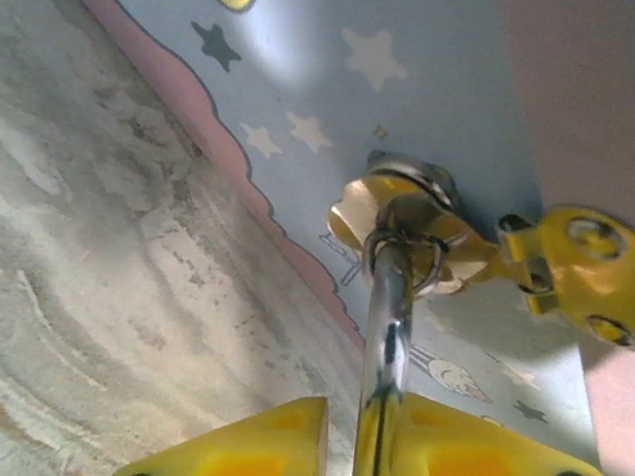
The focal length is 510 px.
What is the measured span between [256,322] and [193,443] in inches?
1.46

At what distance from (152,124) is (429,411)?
0.06 meters

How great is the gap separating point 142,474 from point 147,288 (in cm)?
3.1

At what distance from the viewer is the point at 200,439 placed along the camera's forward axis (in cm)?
7.3

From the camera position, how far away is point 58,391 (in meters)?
0.08

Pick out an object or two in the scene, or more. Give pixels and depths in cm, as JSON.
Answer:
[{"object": "padlock", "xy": [381, 347], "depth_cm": 6.5}]

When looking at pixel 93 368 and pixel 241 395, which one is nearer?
pixel 93 368

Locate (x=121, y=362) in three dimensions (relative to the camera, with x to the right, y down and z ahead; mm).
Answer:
(-33, 21, 86)

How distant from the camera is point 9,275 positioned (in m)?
0.07

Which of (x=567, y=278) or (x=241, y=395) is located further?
(x=241, y=395)

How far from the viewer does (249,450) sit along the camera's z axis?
7.1cm

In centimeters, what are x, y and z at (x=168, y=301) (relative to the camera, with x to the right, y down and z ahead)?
(-2.6, 1.1, 9.0)

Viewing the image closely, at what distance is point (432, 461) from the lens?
67 mm

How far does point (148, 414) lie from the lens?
0.304 ft

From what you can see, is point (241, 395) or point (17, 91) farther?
point (241, 395)

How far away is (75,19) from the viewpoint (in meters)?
0.07

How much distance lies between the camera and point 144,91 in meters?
0.08
